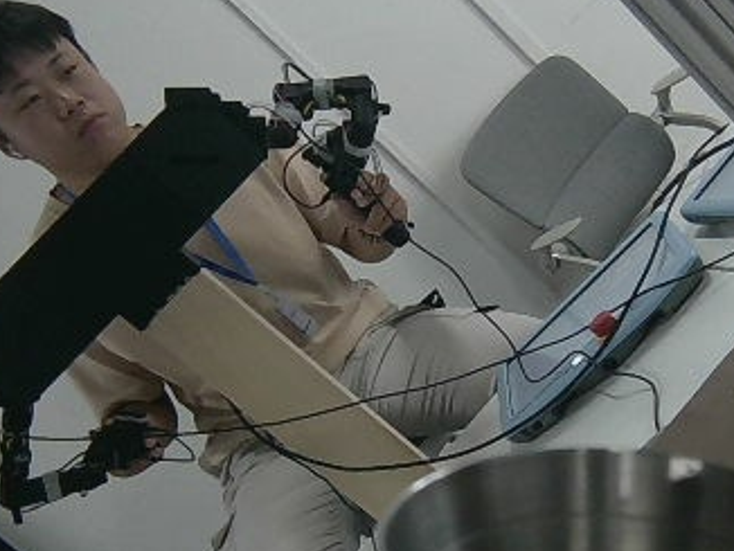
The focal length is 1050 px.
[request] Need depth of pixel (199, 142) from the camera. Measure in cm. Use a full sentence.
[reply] The camera is separated from pixel (199, 142) by 123 cm.
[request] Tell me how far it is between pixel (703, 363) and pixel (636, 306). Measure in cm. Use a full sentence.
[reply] A string stretched from pixel (703, 363) to pixel (636, 306) would measure 16 cm.
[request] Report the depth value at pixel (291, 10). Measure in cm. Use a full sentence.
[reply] The distance from the camera to pixel (291, 10) is 257 cm.
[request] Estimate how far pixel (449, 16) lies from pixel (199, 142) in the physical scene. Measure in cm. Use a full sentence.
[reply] The distance separating pixel (199, 142) and pixel (449, 16) is roughly 153 cm.
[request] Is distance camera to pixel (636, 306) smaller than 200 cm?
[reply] Yes
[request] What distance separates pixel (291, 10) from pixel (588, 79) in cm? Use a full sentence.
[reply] The vector from pixel (291, 10) to pixel (588, 79) has a length of 74 cm.
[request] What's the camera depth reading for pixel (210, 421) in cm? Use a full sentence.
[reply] The camera is separated from pixel (210, 421) by 177 cm.
